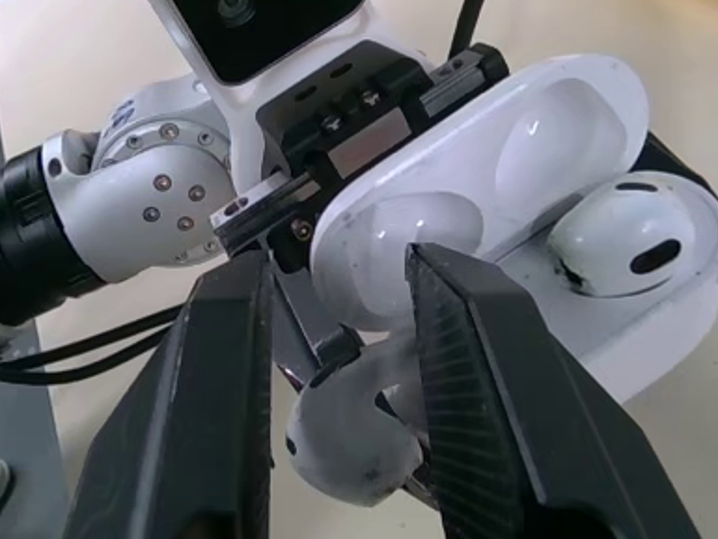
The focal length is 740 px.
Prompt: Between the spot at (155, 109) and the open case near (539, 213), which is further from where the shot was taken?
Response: spot at (155, 109)

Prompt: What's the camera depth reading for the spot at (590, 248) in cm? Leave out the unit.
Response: 10.9

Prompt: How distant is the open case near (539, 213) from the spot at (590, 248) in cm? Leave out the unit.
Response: 1.3

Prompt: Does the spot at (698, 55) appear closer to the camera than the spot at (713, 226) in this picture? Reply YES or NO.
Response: NO

